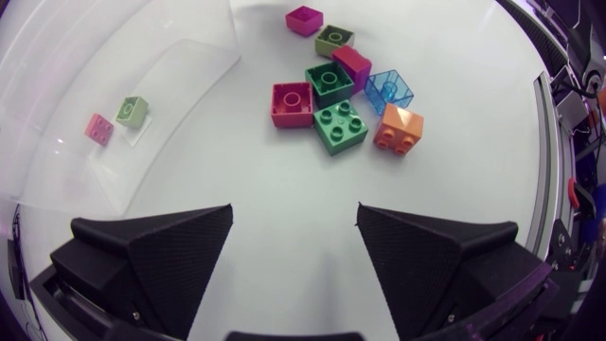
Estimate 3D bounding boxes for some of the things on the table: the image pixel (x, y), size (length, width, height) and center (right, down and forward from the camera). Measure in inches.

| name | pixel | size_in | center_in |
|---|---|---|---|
| orange toy brick | [400, 130] | [1.3, 1.0, 1.2] | [2.9, -1.1, 6.1] |
| magenta toy brick | [357, 67] | [1.3, 0.9, 1.2] | [1.7, -3.5, 6.9] |
| magenta toy brick | [292, 104] | [1.4, 1.4, 0.9] | [-0.4, -2.1, 6.7] |

